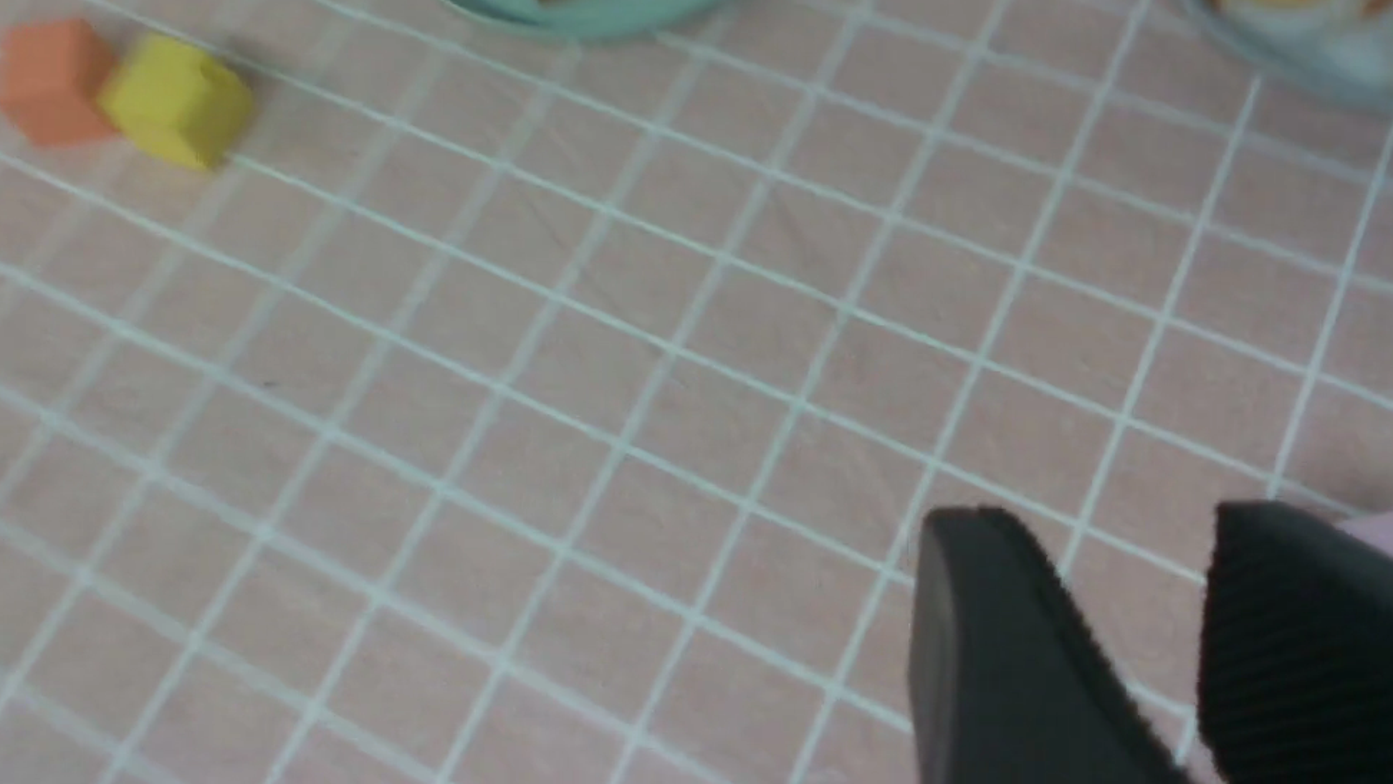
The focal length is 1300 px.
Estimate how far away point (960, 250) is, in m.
0.46
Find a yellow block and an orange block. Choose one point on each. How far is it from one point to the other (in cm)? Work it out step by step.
Yellow block: at (172, 101), depth: about 49.2 cm
Orange block: at (52, 50), depth: about 51.0 cm
Gap in the image plane: about 5.7 cm
Depth gap = 51.0 - 49.2 = 1.8 cm
Distance = sqrt(gap in the image plane^2 + depth gap^2) = sqrt(5.7^2 + 1.8^2) = 6.0 cm
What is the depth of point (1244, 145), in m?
0.46
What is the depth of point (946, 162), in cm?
47.7
